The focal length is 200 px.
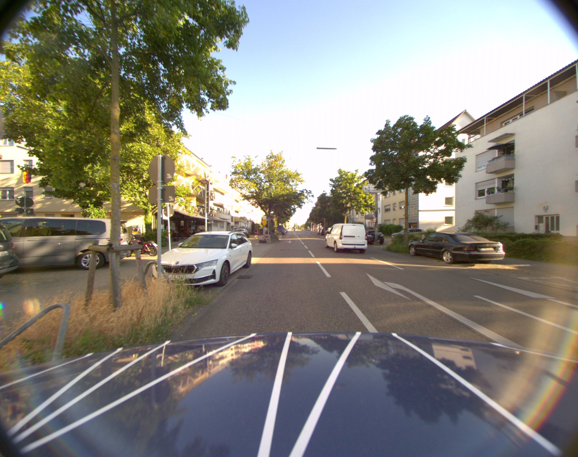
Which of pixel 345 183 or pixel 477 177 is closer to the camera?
pixel 477 177

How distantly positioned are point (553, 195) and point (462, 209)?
7785mm

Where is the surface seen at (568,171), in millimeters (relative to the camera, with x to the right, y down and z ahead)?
(18767, -4011, 13709)

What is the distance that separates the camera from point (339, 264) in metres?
8.87

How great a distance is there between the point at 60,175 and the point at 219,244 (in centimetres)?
1384

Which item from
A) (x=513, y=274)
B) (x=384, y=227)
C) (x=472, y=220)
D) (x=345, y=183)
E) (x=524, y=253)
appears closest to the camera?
(x=513, y=274)

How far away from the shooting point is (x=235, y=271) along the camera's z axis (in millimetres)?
6436

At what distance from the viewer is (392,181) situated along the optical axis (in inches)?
471

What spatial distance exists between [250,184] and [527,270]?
22.5 metres

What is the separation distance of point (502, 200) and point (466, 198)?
4701 mm

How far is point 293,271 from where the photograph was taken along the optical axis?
25.4 ft

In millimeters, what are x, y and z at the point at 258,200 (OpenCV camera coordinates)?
(-3892, -3626, 24778)

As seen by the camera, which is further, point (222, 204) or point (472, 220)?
point (222, 204)

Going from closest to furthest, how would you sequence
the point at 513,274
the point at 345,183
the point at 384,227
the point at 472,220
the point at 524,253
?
1. the point at 513,274
2. the point at 524,253
3. the point at 472,220
4. the point at 345,183
5. the point at 384,227

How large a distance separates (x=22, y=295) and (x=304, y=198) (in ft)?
82.6

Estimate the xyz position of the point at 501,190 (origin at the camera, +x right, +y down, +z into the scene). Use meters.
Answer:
(19.28, -3.63, 18.53)

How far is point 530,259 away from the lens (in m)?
9.56

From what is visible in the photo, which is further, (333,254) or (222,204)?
(222,204)

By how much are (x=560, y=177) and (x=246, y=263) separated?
21.9 m

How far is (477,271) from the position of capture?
7.88m

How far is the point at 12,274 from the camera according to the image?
5.45m

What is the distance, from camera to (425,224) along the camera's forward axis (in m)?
28.7

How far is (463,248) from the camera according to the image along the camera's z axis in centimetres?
832
